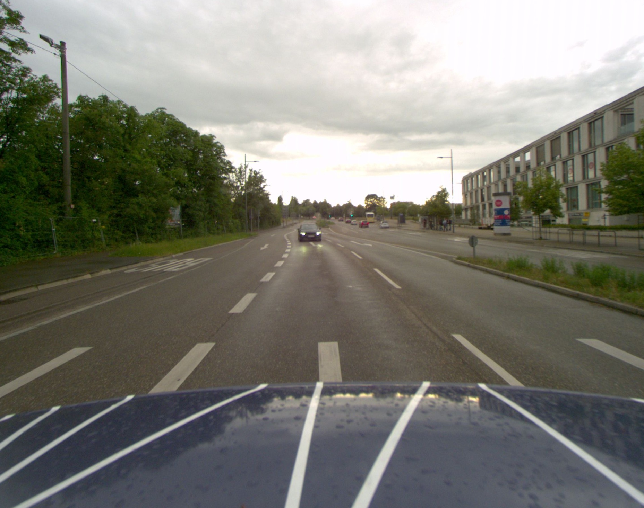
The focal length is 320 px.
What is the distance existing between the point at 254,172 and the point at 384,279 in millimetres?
58294

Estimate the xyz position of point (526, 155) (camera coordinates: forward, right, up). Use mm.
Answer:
(56349, 37367, 18019)

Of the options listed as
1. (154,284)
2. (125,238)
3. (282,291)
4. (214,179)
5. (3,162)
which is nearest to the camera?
(282,291)

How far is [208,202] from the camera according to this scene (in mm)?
36025

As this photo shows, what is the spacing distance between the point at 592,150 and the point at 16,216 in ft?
183

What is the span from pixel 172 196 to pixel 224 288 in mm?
24547

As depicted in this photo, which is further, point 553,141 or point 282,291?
point 553,141

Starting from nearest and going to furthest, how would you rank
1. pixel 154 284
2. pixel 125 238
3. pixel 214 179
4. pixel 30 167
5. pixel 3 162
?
pixel 154 284, pixel 30 167, pixel 3 162, pixel 125 238, pixel 214 179

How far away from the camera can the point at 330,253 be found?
15903 mm

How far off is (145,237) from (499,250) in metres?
23.4

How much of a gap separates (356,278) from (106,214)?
18.2 meters

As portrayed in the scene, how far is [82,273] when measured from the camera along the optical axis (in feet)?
37.1

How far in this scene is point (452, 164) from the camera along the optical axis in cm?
3757

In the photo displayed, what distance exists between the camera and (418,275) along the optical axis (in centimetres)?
943

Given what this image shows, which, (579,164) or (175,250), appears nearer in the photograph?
(175,250)

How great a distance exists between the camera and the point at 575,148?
143ft

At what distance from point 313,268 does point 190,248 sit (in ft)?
37.2

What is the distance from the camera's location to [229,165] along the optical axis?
39.0m

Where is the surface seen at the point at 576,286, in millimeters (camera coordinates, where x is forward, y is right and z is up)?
(6684, 5284, -647)

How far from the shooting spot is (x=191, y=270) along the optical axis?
40.9ft

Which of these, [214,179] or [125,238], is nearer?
[125,238]

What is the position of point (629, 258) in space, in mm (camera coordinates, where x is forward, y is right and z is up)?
(14066, 13550, -171)

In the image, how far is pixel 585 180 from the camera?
135 ft
